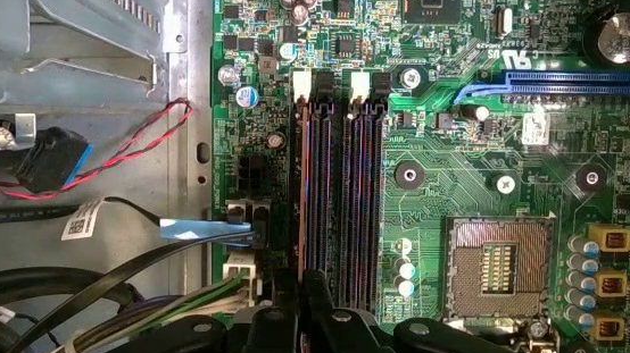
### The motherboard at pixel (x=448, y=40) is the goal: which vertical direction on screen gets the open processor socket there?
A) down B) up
B)

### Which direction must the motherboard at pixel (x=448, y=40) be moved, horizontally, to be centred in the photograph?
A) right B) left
B)

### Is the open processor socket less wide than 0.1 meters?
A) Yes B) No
A)

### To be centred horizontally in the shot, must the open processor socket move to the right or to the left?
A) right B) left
B)

